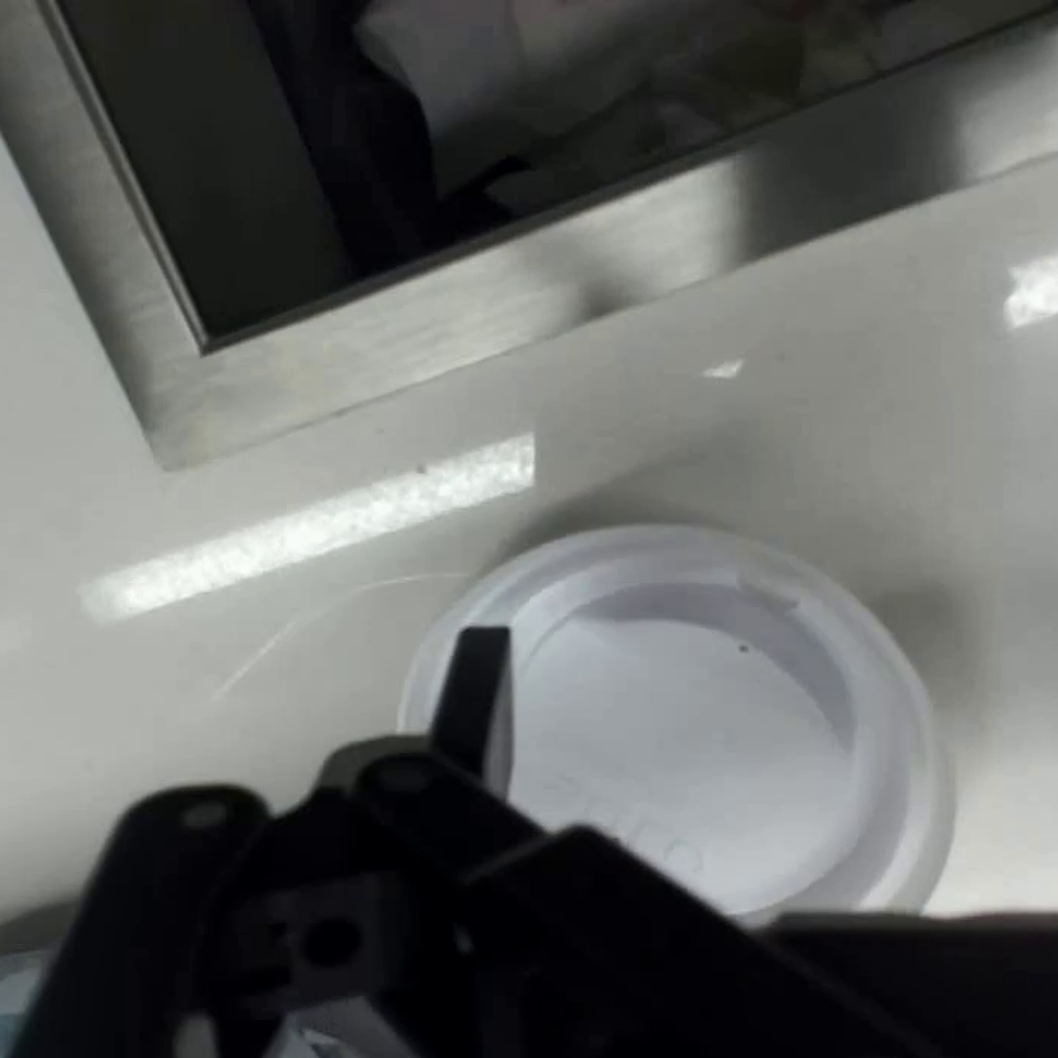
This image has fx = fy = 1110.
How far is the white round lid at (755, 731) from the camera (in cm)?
19.0
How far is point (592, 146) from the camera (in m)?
0.368
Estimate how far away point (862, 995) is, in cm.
8.2
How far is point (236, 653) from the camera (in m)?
0.209
